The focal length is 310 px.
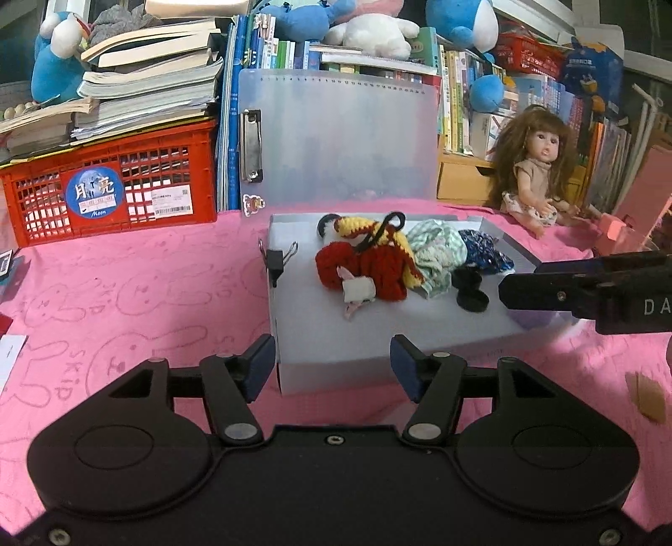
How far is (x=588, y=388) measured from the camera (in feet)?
0.621

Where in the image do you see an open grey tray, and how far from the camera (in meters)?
(378, 336), 0.245 meters

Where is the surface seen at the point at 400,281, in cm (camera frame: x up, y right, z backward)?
(-1.4, 5.8, -27.3)

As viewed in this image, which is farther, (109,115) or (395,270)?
(109,115)

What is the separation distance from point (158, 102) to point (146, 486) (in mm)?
416

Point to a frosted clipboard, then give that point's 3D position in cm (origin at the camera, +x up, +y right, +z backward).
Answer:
[336, 139], at (18.5, 0.2, -43.6)

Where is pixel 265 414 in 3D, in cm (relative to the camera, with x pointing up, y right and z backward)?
(-9.4, -4.4, -17.8)

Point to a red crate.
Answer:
(109,189)

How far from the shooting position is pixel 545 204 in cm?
42.4

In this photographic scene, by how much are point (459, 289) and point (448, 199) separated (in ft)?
0.991

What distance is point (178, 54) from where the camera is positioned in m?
0.294

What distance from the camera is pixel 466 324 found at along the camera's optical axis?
0.262 metres

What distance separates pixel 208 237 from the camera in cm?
38.0

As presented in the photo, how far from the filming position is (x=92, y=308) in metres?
0.238

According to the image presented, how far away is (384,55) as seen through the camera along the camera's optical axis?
43.4 cm

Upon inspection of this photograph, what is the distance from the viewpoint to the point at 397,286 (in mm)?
269

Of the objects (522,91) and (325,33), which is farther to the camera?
(522,91)

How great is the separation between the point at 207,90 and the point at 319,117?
162mm

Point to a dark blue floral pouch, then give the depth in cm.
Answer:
(483, 252), 33.0 cm

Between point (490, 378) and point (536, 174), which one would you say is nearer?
point (490, 378)

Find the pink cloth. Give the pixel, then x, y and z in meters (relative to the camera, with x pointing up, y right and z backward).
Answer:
[126,303], at (-0.036, -0.201, -0.253)

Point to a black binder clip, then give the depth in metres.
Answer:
[275,261], 0.273 metres

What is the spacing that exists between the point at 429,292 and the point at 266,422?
7.32 inches
